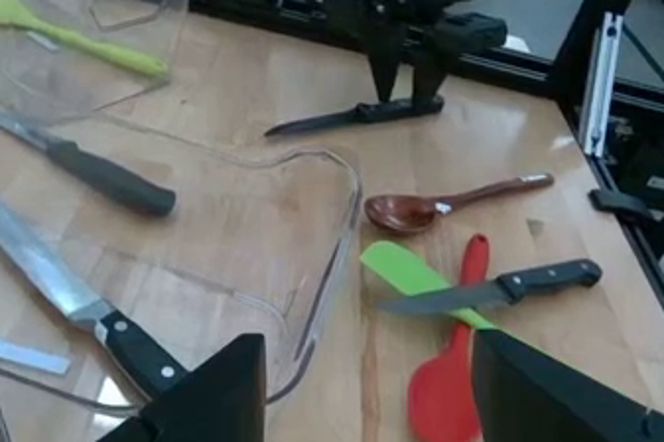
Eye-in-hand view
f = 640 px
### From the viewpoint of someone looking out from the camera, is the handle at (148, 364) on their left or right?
Left.

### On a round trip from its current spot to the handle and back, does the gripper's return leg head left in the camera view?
No.

